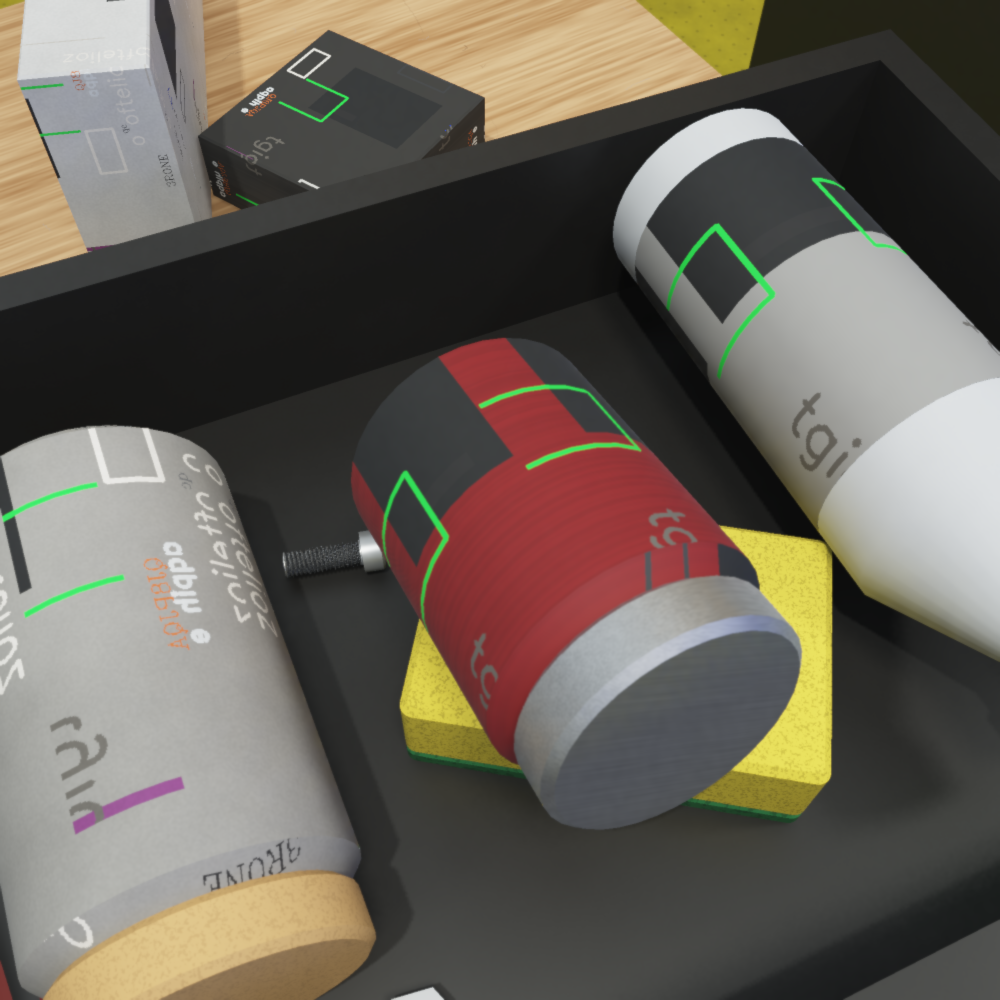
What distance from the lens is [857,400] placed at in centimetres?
27.8

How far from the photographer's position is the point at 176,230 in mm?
313

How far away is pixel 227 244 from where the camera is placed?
31.0 centimetres

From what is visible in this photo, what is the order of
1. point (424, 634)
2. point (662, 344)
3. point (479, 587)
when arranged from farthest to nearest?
point (662, 344)
point (424, 634)
point (479, 587)

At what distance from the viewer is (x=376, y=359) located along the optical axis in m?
0.375

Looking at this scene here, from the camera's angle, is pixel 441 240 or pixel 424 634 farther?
pixel 441 240

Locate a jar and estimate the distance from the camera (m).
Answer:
[571,584], 0.206 m

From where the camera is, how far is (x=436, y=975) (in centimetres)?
27.4

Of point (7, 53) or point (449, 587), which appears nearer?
point (449, 587)

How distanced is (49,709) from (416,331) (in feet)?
0.608

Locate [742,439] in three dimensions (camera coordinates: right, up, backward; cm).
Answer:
(8.0, 2.0, -36.5)

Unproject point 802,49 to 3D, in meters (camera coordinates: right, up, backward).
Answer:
(0.212, 0.316, -0.773)

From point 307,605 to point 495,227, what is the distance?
0.132 metres

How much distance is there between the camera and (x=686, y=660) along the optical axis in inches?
7.84

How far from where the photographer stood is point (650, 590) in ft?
0.676

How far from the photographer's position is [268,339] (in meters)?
0.346

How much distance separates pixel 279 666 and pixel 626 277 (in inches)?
8.10

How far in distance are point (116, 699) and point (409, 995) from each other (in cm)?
10.1
